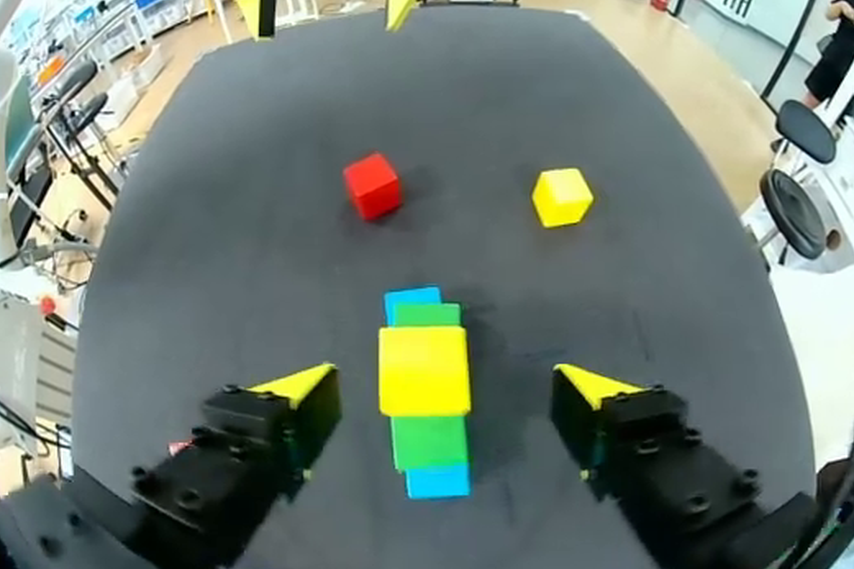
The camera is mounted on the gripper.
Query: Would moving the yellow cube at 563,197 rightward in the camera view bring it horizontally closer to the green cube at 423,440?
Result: no
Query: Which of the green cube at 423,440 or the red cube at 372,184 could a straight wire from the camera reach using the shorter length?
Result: the green cube
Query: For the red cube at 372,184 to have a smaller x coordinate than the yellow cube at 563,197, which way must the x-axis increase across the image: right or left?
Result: right
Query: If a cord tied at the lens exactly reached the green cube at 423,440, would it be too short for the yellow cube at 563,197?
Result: yes
